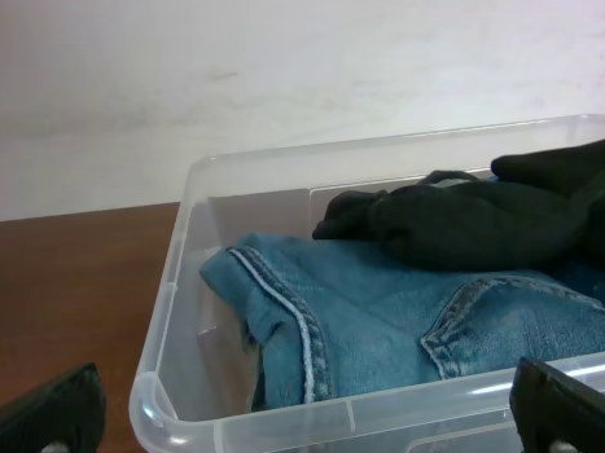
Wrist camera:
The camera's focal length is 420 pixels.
Q1. Please estimate the fingertips' distance from the black garment near (517, 212). Round it. Say it as you would aloud.
A1. Twenty-one centimetres.

Q2. Must the jaws be moved left so they line up with the jeans near (415, 322)? Write 1 for yes and 0 for no.
A2. 0

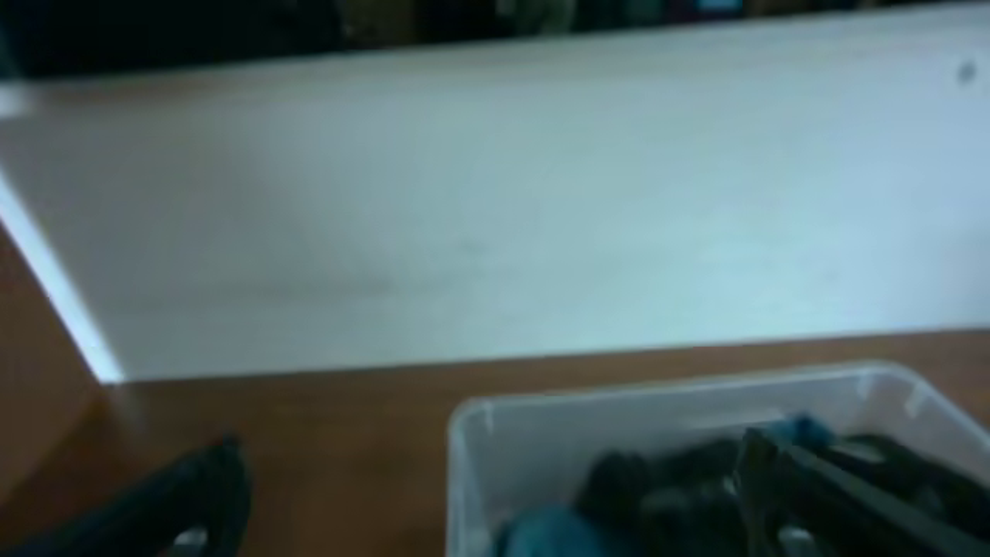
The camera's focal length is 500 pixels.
Q3. Please estimate the fingertips' distance from the tub near (466, 451). Round it. Say it as you would aloud.
A3. Thirty-three centimetres.

